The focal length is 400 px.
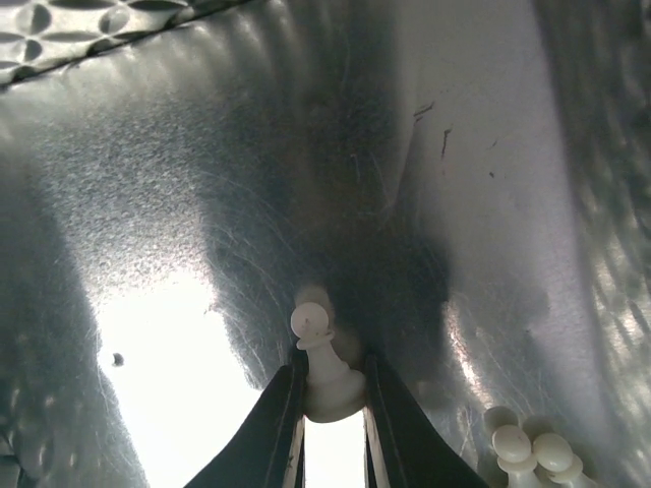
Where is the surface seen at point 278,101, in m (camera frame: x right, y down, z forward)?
(-0.009, -0.030, 0.083)

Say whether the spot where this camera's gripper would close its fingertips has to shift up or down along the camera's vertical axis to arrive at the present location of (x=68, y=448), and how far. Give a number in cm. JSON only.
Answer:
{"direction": "down", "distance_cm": 2.1}

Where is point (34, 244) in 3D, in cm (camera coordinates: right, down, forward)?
(-6.7, 0.0, 9.2)

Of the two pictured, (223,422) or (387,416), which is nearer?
(387,416)

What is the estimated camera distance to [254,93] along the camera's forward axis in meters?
0.08

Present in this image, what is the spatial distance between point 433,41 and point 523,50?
18mm

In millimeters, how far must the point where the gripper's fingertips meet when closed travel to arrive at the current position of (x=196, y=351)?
34

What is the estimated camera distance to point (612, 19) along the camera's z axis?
0.254 feet

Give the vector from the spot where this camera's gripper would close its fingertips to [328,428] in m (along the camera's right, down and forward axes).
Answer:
(-0.001, 0.013, 0.004)

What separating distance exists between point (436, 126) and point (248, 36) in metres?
0.04

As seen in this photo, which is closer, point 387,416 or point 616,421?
point 387,416

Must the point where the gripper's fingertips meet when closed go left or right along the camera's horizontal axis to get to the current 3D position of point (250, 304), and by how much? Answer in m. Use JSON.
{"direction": "left", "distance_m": 0.020}

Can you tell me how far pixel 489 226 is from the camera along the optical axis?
0.289 feet

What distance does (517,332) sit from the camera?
93 millimetres

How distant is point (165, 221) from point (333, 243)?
3.8 cm

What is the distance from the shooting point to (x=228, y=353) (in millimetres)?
97

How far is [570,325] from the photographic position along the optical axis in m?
0.09

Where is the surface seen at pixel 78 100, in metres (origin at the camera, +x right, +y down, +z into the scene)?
(-0.052, -0.031, 0.084)

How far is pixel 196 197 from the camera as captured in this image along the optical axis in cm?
8.9

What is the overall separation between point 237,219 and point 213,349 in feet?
0.11

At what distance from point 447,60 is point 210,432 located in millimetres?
104

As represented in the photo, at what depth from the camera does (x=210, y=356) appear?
0.319 ft

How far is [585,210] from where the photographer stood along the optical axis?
0.09m

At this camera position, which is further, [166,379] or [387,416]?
[166,379]

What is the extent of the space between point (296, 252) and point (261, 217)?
1.1 cm
